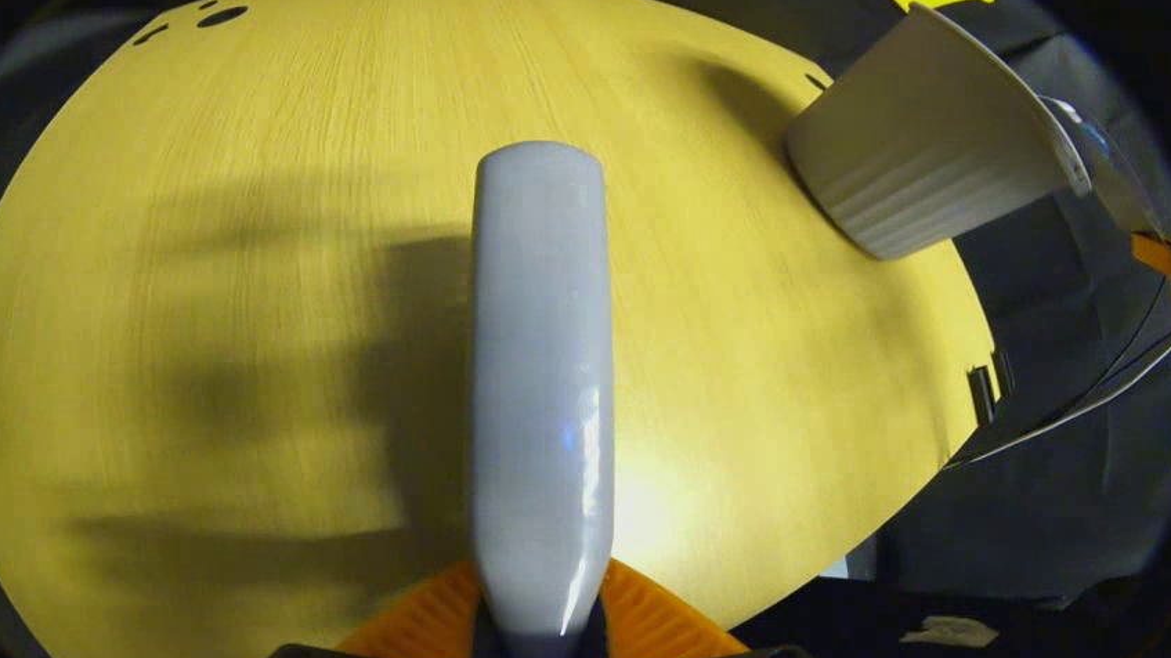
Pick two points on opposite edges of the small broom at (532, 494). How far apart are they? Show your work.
Real span ≈ 3.3 cm
Opposite edges: (470, 494), (614, 494)
Apparent span = 614 − 470 = 144 px
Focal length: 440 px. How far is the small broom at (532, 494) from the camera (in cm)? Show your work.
Depth = focal length × real span / apparent span = 440 × 3.3 / 144 = 10.1 cm
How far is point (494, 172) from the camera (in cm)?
11.2
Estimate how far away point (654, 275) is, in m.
0.23
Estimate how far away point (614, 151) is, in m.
0.25
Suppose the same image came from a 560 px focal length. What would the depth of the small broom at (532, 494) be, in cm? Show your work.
Depth = focal length × real span / apparent span = 560 × 3.3 / 144 = 12.8 cm
